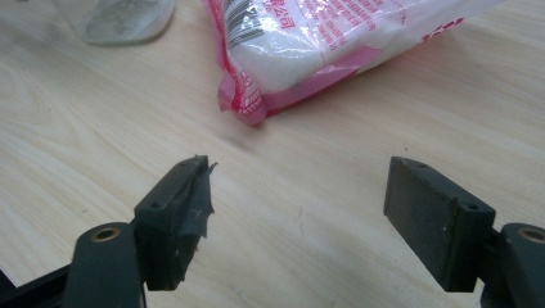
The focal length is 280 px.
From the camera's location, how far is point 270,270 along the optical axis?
0.413ft

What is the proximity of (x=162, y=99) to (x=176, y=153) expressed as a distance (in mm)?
46

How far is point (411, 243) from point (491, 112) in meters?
0.134

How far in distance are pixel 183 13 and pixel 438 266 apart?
0.254 meters

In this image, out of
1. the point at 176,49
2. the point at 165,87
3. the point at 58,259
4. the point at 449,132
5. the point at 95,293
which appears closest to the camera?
the point at 95,293

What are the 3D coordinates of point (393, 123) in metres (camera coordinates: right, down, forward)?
(0.073, -0.018, 0.166)

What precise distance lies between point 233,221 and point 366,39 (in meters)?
0.113

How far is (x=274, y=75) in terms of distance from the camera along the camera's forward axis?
0.148 m

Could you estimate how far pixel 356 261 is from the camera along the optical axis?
0.415 ft

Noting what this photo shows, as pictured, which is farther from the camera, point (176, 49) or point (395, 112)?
point (176, 49)

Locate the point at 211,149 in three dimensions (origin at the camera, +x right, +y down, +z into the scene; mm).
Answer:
(-35, -2, 162)

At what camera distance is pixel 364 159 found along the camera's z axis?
0.506ft

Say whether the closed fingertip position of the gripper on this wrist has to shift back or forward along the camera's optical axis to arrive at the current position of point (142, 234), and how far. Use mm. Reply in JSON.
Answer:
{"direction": "back", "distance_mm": 48}

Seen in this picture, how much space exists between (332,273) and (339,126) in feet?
0.273

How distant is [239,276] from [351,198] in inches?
2.61

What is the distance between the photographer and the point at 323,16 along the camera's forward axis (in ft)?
0.479

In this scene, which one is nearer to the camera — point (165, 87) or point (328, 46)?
point (328, 46)

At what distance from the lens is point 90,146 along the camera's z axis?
6.57 inches

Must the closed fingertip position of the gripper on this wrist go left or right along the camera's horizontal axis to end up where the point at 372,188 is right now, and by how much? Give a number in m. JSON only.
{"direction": "right", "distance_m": 0.043}

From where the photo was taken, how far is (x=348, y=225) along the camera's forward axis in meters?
0.135

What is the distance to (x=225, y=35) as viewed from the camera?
161 mm

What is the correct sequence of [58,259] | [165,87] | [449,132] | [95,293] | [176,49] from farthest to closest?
[176,49] → [165,87] → [449,132] → [58,259] → [95,293]

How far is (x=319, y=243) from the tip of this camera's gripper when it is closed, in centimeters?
4.3

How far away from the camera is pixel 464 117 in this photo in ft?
0.548

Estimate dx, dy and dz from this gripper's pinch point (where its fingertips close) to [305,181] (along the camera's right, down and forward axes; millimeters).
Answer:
(9, 8, 36)

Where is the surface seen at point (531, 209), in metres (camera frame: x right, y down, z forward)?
(0.127, 0.027, 0.135)

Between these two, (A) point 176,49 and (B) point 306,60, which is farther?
(A) point 176,49
